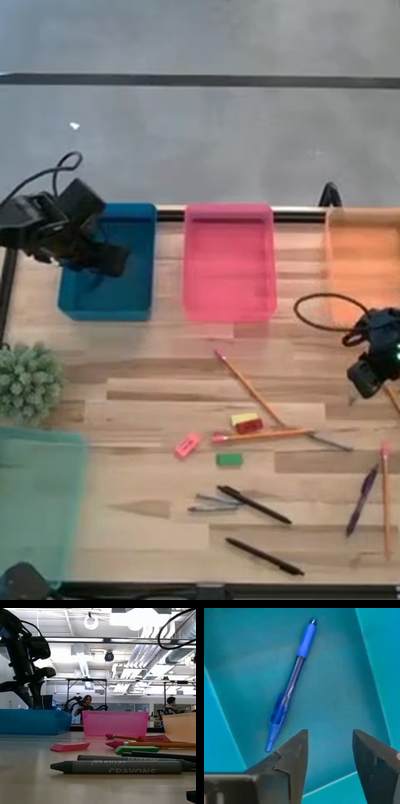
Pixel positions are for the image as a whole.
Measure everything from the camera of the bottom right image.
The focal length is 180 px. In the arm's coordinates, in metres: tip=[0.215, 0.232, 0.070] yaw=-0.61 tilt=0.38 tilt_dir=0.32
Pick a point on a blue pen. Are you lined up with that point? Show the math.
Blue pen: pixel (290, 689)
Where the gripper would land: (308, 721)
Offset right in the image ≈ -0.020 m
Offset up in the image ≈ 0.034 m
Image right, in the arm's axes = (cos(yaw), sin(yaw)) = (cos(-0.61), sin(-0.61)) = (0.820, -0.573)
Image up, in the arm's axes = (-sin(yaw), cos(yaw)) = (0.573, 0.820)
Move = offset right × image right + offset up × image up = -0.020 × (0.820, -0.573) + 0.034 × (0.573, 0.820) = (0.003, 0.039) m
New position = tip + move = (0.215, 0.232) + (0.003, 0.039) = (0.218, 0.271) m
Length of the move = √(0.003² + 0.039²) = 0.039 m
Lined up (within 0.02 m)? 0.039 ≥ 0.02, so no
